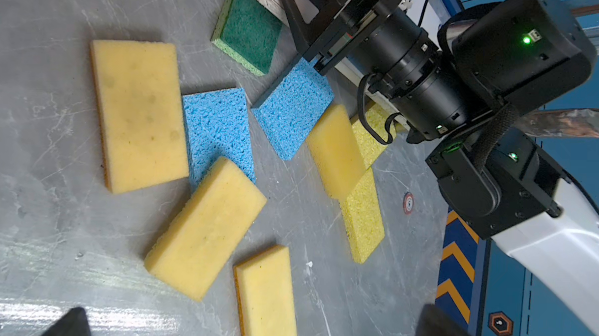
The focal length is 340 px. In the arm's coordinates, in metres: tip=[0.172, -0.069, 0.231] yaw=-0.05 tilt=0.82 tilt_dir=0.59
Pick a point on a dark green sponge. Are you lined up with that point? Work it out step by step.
Dark green sponge: pixel (247, 28)
Going straight down, the gripper lands at: (63, 202)
Error right in the image ≈ 0.171 m
Error up in the image ≈ 0.153 m
Image right, in the arm's axes = (cos(yaw), sin(yaw)) = (cos(-0.05), sin(-0.05)) = (0.999, -0.050)
Image up, in the arm's axes = (-sin(yaw), cos(yaw)) = (0.050, 0.999)
Move = error right × image right + error up × image up = 0.171 × (0.999, -0.050) + 0.153 × (0.050, 0.999) = (0.178, 0.144) m
Target = tip + move = (0.172, -0.069) + (0.178, 0.144) = (0.350, 0.075) m
Length of the move = √(0.178² + 0.144²) = 0.229 m
Lined up (within 0.02 m)? 0.229 ≥ 0.02, so no
